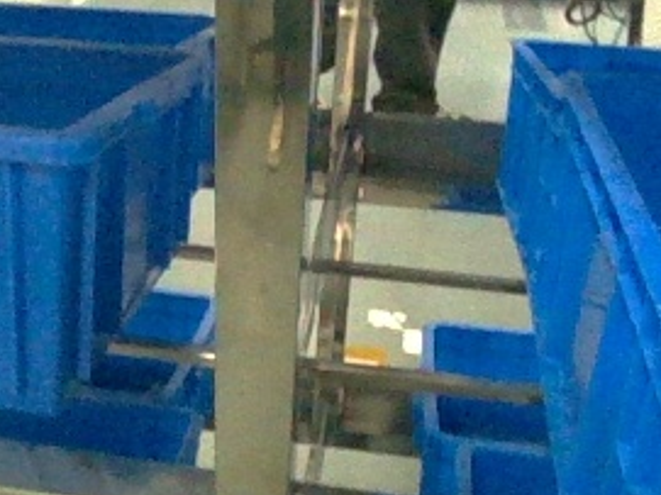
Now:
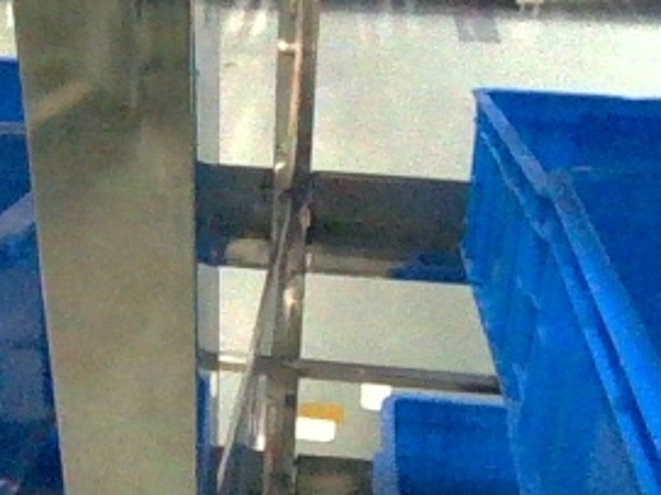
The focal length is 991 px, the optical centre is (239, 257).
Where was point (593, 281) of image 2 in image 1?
[591, 135]
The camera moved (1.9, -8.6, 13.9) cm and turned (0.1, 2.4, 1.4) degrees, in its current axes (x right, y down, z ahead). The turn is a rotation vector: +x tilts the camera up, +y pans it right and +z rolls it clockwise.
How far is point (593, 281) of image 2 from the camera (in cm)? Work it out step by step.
Match in image 1: (591, 135)
Lens distortion: small
Without the rotation = (591, 135) rotated by (-0.1, -2.4, -1.4) degrees = (542, 130)
Shift in y = 130 - 281 = -151 px
Pixels from centre = 130 - 257 = -127 px
Depth = (focal length × move down - pixels from centre × move ahead) / shift = (991 × (-8.6) - (-127) × 13.9) / (-151) = (-8522.6 - (-1765.3)) / (-151) = -6757.3 / (-151) = 44.8 cm
